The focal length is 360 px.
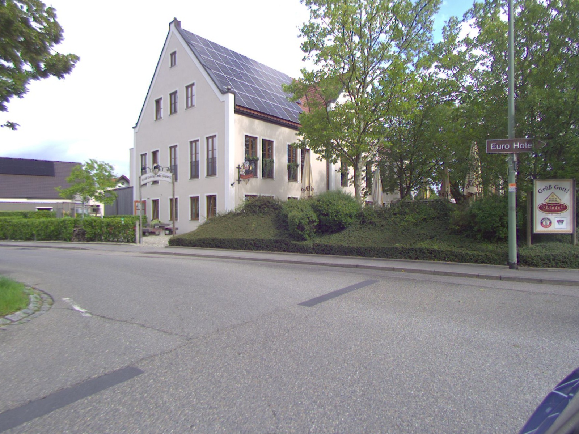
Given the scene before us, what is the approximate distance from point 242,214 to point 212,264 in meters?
4.71

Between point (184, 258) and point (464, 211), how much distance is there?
8.90 meters

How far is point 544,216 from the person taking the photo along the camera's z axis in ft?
32.0

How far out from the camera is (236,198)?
20578 millimetres

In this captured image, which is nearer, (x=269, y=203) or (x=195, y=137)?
(x=269, y=203)

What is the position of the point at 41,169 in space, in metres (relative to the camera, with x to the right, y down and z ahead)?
(-30.86, -5.67, 43.35)

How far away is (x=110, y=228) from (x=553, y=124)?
18199 millimetres

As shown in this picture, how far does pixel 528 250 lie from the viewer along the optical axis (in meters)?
9.58

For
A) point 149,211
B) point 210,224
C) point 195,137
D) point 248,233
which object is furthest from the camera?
point 149,211

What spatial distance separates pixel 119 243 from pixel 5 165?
36.5 m

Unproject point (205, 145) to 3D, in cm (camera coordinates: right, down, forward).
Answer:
(-517, -419, 2166)

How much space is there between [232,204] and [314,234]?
890 cm

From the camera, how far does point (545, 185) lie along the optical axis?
31.8ft

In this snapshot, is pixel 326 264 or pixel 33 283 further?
pixel 326 264

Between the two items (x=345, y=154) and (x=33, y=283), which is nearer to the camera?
(x=33, y=283)

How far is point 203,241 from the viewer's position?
1437 cm

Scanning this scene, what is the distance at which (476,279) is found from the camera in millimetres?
8335

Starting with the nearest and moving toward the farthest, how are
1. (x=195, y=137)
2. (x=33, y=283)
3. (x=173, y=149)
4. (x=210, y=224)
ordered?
(x=33, y=283) → (x=210, y=224) → (x=195, y=137) → (x=173, y=149)

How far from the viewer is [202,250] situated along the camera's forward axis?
1365cm

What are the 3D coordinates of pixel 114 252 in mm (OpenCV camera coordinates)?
(-7102, 1382, 14332)

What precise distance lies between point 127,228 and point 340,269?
11.4 metres

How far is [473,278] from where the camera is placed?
8.49 meters

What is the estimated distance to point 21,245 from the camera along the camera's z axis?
18289mm
